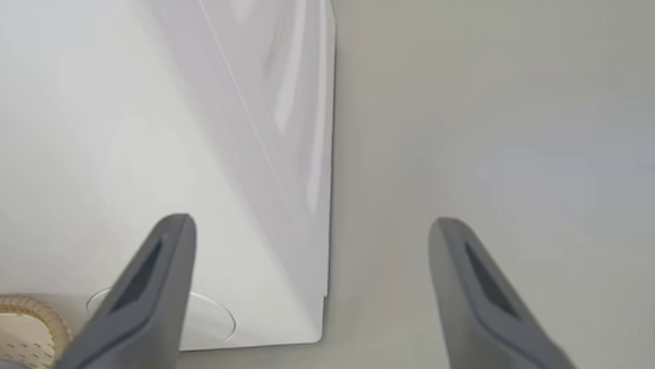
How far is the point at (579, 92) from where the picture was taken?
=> Roughly 55.2 centimetres
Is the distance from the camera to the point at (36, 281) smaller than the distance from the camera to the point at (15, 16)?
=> No
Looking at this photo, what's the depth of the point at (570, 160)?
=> Roughly 50.6 centimetres
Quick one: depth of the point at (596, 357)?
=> Roughly 40.4 centimetres
